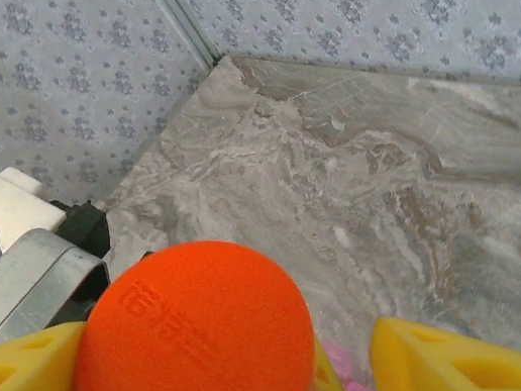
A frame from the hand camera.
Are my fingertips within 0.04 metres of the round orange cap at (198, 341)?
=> yep
